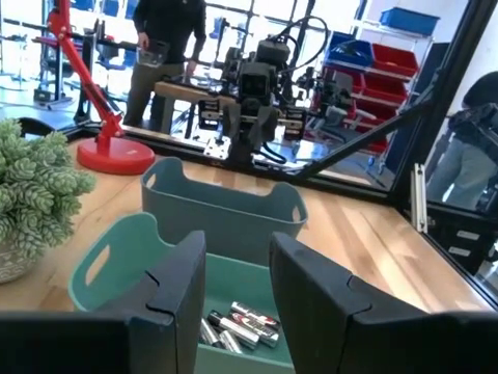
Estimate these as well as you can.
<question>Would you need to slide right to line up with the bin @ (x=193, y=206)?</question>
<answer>nope</answer>
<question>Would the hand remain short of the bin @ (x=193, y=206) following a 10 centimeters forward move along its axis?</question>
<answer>yep</answer>
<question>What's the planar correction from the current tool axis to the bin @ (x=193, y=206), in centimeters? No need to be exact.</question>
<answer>3 centimeters left; 9 centimeters down</answer>
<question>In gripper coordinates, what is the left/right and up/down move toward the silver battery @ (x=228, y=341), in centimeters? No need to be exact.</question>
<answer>1 centimeter right / 16 centimeters down</answer>
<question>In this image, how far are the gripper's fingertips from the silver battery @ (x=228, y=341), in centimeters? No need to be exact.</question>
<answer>20 centimeters</answer>
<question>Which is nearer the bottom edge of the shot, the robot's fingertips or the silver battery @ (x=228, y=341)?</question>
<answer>the silver battery @ (x=228, y=341)</answer>
